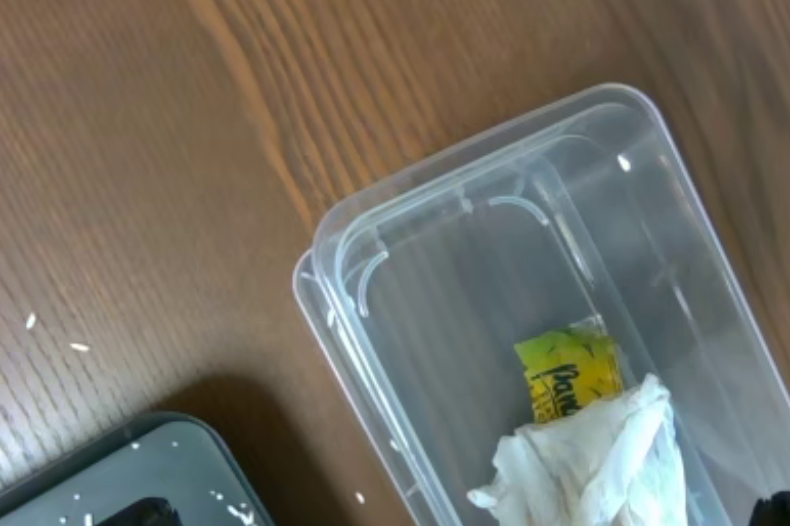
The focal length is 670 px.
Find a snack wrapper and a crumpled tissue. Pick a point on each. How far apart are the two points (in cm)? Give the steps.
Snack wrapper: pixel (565, 375), depth ~ 31.3 cm
Crumpled tissue: pixel (602, 510), depth ~ 30.0 cm
Offset in the image plane ~ 6.1 cm
Depth offset = 31.3 - 30.0 = 1.3 cm
Total distance = sqrt(offset in the image plane**2 + depth offset**2) = sqrt(6.1**2 + 1.3**2) = 6.2 cm
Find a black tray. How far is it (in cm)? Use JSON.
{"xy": [29, 524], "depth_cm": 26.9}
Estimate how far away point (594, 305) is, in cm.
34.4
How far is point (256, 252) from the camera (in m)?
0.302
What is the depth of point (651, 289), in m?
0.352
